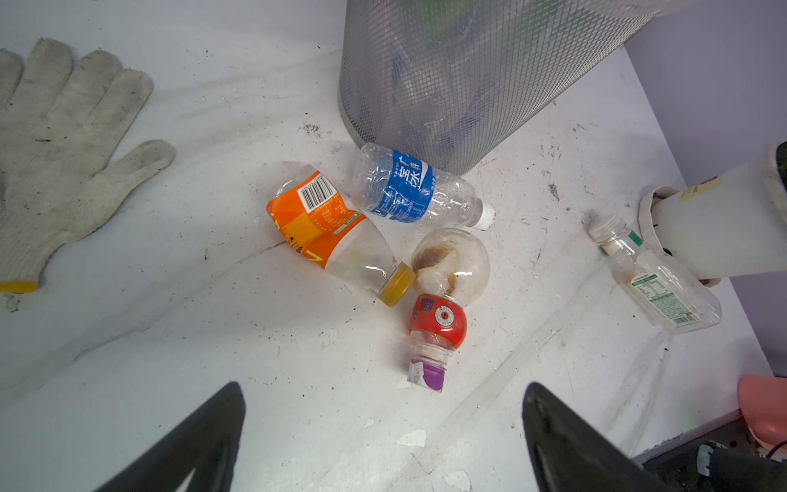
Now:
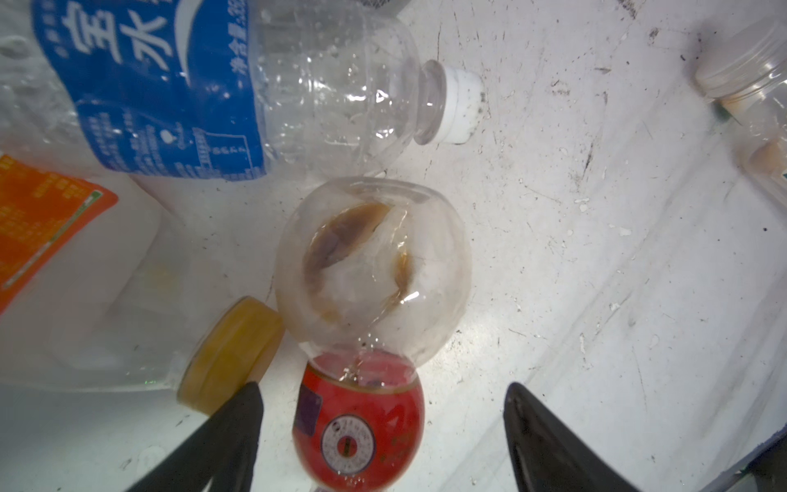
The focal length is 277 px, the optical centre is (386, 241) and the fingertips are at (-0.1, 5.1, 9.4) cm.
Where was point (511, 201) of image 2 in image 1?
[502, 264]
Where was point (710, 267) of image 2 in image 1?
[604, 327]
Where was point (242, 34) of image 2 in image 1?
[435, 180]
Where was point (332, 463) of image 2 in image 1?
[438, 320]
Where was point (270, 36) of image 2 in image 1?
[439, 181]
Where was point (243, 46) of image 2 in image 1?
[434, 183]
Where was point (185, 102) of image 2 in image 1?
[415, 193]
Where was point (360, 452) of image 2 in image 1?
[449, 319]
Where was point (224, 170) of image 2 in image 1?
[410, 215]
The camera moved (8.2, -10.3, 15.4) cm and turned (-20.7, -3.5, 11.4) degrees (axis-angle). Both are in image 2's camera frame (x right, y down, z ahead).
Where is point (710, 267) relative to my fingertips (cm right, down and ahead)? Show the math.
In image 1: (604, 327)
Lens distortion: small, but non-square pixels can throw off triangulation
Estimated depth ~ 19.9 cm
Right of the camera = (x - centre x) * depth / focal length = (710 - 386) * 19.9 / 277 = 23.3 cm
Down from the camera = (y - centre y) * depth / focal length = (267 - 241) * 19.9 / 277 = 1.9 cm
From the fingertips = (right, down, depth) - fingertips = (23.3, 1.9, 19.9) - (-0.1, 5.1, 9.4) = (23.4, -3.2, 10.5) cm
If I closed now, would that point be between the fingertips? no
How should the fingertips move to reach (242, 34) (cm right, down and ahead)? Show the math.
In image 1: (435, 180)
Lens distortion: small
Without the rotation = (435, 180) rotated by (20.7, 3.5, -11.4) degrees = (436, 46)
Shift in x = 436 - 242 = 194 px
Pixels from centre = 436 - 386 = 50 px
Depth = (focal length * move right - pixels from centre * move ahead) / shift = (277 * 8.2 - 50 * 15.4) / 194 = (2271.4 - 770) / 194 = 1501.4 / 194 = 7.7 cm
Right of the camera ~ -4.0 cm
Down from the camera ~ -5.4 cm
From the fingertips = (right, down, depth) - fingertips = (-4.0, -5.4, 7.7) - (-0.1, 5.1, 9.4) = (-3.9, -10.5, -1.7) cm
If I closed now, would that point be between the fingertips? no
